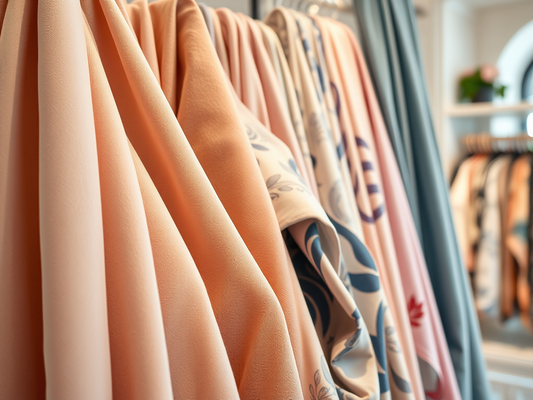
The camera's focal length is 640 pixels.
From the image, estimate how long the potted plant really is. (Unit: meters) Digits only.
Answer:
0.26
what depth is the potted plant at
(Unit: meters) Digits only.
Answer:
3.52
